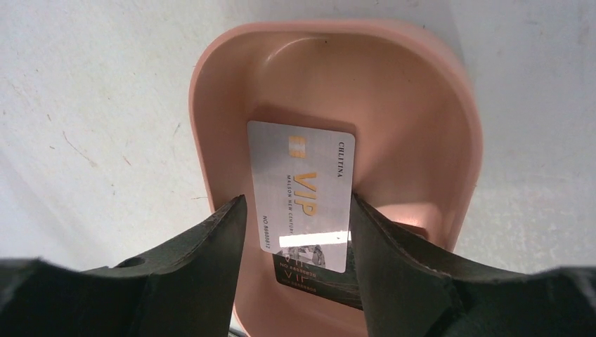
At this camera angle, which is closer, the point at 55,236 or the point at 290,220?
the point at 290,220

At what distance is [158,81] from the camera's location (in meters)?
0.177

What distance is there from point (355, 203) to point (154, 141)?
0.145 m

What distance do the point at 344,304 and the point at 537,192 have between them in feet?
0.388

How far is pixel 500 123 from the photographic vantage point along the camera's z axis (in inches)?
4.37

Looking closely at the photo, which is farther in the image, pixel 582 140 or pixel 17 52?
pixel 17 52

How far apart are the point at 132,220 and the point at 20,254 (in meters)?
0.410

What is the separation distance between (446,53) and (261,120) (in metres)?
0.082

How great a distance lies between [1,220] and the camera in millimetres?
456

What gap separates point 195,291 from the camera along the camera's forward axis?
7.6 centimetres

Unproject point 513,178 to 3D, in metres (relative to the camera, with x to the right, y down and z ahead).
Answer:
(0.084, 0.004, 0.118)

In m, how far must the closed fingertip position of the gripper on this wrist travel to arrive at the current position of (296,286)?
0.071

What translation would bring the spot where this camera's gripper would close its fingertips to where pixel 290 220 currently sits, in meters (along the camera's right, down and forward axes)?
(-0.004, 0.011, 0.016)

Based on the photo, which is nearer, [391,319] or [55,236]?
[391,319]

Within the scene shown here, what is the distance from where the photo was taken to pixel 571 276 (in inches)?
1.28

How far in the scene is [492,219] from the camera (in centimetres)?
13.0

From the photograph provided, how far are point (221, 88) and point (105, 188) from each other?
21.0 centimetres

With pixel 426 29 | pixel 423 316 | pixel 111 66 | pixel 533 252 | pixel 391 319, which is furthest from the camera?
pixel 111 66

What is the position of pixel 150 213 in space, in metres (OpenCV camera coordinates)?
(-0.126, 0.038, 0.253)

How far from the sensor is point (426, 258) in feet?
0.252

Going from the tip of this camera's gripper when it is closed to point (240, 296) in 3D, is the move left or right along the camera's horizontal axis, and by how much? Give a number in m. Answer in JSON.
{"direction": "left", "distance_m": 0.033}

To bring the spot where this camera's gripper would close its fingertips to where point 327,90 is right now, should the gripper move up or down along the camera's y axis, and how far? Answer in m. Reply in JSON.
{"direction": "up", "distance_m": 0.049}

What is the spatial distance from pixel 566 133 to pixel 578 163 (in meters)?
0.013

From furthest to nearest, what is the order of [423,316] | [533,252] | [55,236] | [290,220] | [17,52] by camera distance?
[55,236]
[17,52]
[290,220]
[533,252]
[423,316]

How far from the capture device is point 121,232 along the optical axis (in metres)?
0.296

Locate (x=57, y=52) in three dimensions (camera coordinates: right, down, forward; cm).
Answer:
(-16.6, -8.0, 20.5)

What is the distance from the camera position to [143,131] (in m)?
0.205
